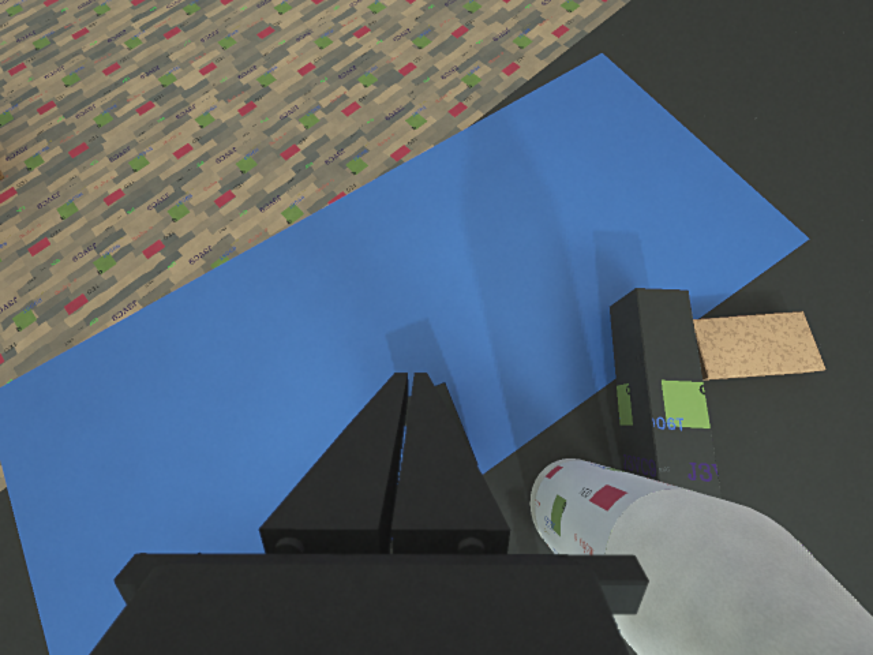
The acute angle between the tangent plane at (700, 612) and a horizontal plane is 63°.
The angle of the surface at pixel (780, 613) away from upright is 27°.
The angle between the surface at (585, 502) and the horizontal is 90°.
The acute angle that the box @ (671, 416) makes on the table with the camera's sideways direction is 87°.
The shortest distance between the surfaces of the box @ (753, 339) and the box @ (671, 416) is 2 cm.
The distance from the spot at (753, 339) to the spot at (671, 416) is 11 cm.
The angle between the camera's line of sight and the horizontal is 74°.
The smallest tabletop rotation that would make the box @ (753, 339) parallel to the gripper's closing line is 4°.
